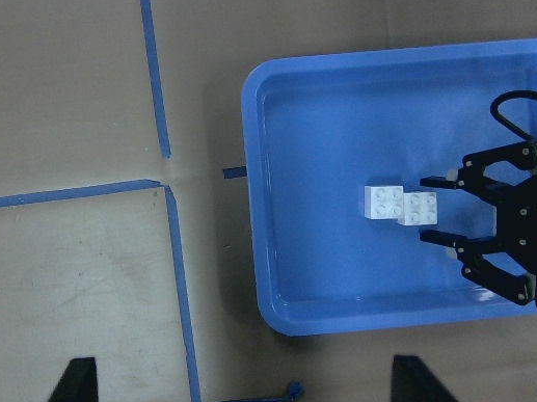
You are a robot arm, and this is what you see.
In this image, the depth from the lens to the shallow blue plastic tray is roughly 49 centimetres.
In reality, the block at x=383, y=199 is 4 centimetres wide.
